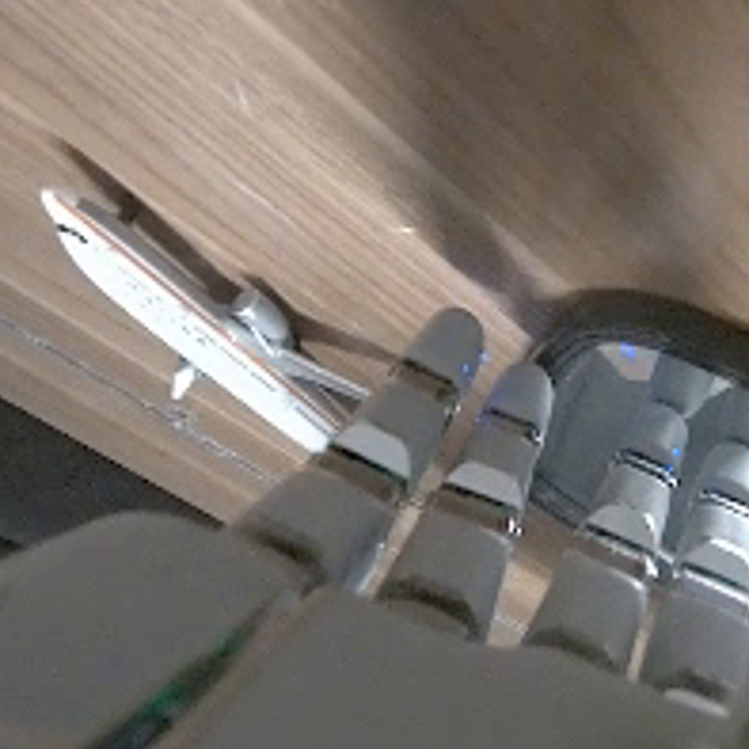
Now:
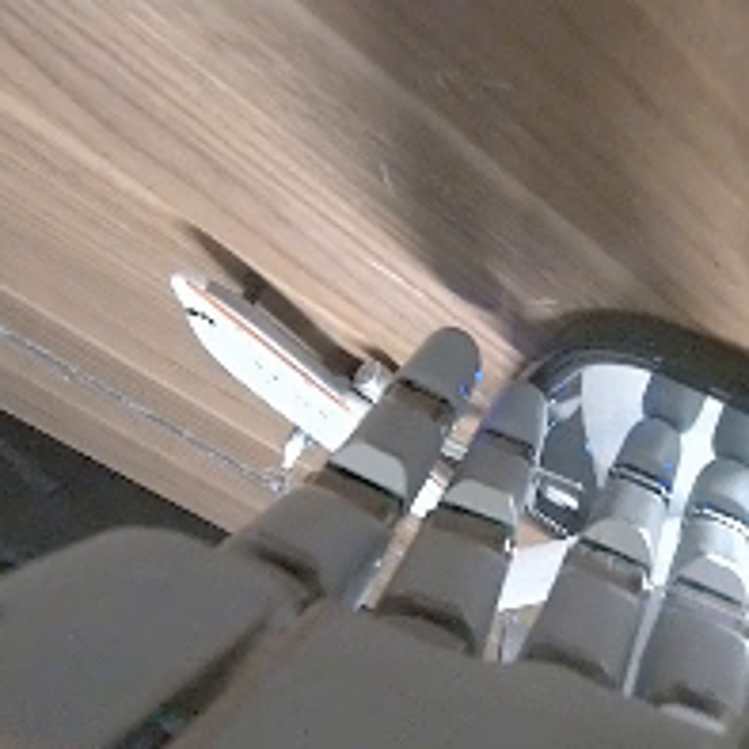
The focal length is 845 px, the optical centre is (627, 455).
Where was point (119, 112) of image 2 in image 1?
out of view
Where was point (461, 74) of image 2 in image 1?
out of view
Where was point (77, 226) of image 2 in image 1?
out of view
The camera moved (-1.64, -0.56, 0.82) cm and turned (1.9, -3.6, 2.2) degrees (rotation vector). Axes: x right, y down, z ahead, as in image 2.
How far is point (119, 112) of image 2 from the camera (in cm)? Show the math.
Match in image 1: out of view, so can't triangulate
Depth ≈ 13.8 cm
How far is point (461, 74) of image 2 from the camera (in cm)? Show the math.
Match in image 1: out of view, so can't triangulate
Depth ≈ 10.3 cm
